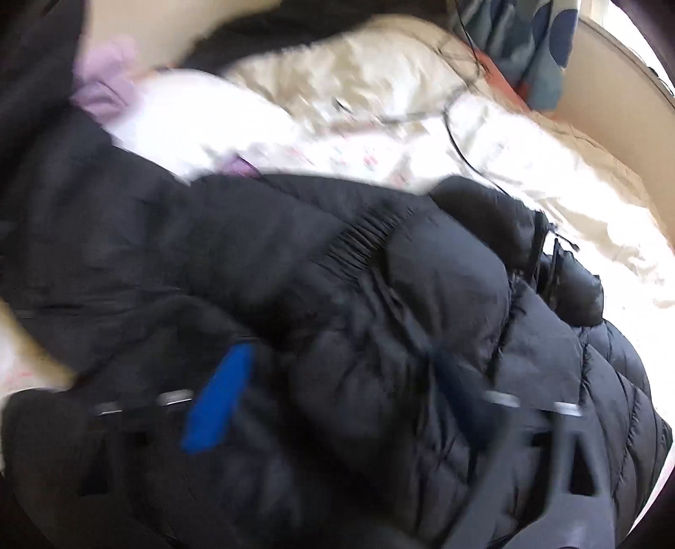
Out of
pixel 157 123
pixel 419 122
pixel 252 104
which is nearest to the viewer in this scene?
pixel 157 123

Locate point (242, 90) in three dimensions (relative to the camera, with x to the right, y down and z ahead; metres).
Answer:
(-0.124, -0.251, 0.270)

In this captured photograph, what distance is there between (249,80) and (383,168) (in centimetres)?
29.9

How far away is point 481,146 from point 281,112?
305 millimetres

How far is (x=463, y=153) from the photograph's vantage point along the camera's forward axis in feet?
1.011

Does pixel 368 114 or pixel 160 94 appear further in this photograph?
pixel 368 114

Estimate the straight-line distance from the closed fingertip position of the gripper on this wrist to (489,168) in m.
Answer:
0.329

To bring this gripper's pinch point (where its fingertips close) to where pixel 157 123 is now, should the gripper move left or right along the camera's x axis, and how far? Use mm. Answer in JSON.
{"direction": "left", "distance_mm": 191}

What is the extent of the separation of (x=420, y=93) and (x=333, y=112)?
17.8 cm

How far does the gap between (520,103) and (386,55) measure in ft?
1.120

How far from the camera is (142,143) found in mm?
187

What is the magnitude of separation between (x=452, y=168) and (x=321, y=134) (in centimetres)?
17.3

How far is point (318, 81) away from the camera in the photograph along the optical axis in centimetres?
34.4

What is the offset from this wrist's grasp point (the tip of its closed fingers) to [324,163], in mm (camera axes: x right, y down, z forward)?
(-12, -159, 138)

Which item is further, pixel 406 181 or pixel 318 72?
pixel 318 72

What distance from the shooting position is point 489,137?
0.331 metres

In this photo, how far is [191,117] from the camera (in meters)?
0.221

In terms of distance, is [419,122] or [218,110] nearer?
[218,110]

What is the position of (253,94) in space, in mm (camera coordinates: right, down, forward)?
(-109, -243, 276)

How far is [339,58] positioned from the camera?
340mm

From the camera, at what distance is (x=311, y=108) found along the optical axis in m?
0.328

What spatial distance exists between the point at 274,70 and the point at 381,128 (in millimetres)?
237

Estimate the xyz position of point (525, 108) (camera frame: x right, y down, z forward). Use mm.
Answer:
(425, -374, 370)

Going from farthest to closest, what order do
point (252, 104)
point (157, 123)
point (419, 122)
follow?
point (419, 122) → point (252, 104) → point (157, 123)

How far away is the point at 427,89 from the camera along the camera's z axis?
36.1 cm

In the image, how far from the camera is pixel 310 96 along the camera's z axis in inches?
13.36
